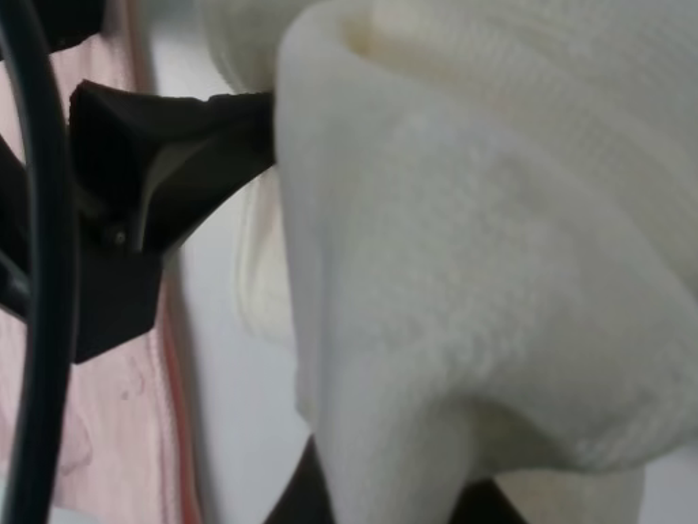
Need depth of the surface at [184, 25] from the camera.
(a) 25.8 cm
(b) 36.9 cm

(a)

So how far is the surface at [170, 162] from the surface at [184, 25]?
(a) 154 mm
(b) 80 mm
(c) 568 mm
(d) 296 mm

(b)

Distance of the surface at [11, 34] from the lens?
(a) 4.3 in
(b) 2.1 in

(a)

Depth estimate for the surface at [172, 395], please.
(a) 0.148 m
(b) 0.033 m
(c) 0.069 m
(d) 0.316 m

(d)

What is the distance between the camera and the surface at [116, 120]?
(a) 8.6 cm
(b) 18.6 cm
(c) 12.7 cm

(b)

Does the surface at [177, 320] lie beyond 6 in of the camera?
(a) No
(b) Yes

(b)

